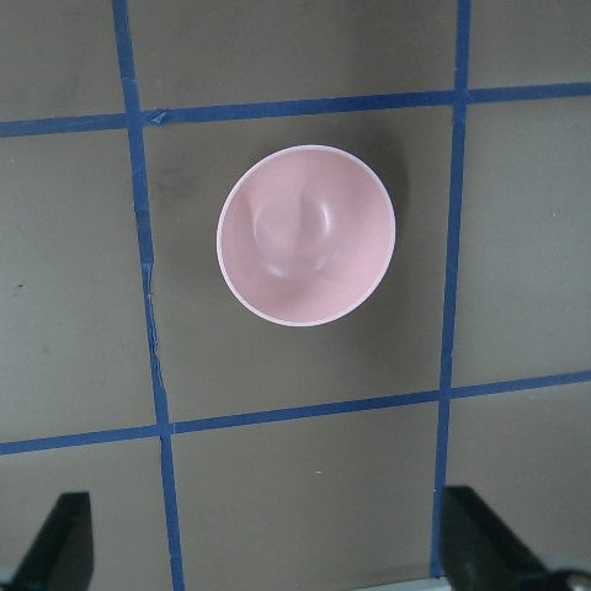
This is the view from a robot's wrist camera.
The move that takes the tool tip to the bowl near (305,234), in its own frame, is 0.050 m right, 0.076 m up and 0.272 m forward.
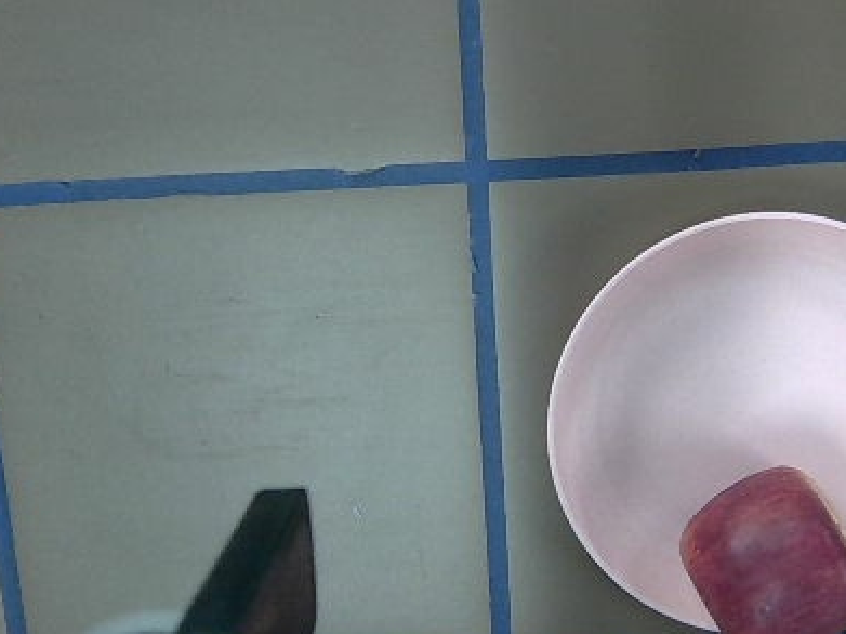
The move that takes the tool tip to the apple, in its own frame, is 0.080 m right, 0.134 m down and 0.240 m forward.
